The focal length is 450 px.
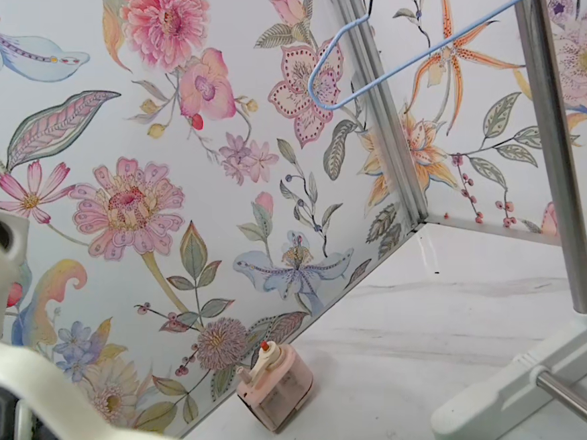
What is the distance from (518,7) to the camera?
0.349m

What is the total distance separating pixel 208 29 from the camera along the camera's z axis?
67.3cm

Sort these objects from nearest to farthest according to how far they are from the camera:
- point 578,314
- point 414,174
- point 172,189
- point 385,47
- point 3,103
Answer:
point 578,314
point 3,103
point 172,189
point 385,47
point 414,174

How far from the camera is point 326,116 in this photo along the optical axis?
0.788 metres

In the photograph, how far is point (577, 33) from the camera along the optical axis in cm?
52.9

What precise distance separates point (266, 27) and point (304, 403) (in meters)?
0.523

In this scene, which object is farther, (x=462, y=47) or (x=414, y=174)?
(x=414, y=174)

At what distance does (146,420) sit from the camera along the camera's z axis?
0.696 m

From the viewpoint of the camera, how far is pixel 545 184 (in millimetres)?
654

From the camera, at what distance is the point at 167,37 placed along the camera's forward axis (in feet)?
2.120

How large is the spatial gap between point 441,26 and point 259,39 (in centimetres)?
27.3

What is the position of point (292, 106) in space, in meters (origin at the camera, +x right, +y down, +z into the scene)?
(-0.001, -0.175, 0.754)

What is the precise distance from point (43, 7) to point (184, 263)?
1.181 feet

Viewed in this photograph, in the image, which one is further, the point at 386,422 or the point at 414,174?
the point at 414,174

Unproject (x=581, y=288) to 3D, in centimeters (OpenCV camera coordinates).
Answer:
(28.0, 6.2, 42.6)

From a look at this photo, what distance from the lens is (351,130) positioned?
0.816 m

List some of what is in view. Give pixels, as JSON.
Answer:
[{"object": "bare blue hanger", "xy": [442, 46]}]

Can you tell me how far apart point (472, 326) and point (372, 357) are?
0.135 meters
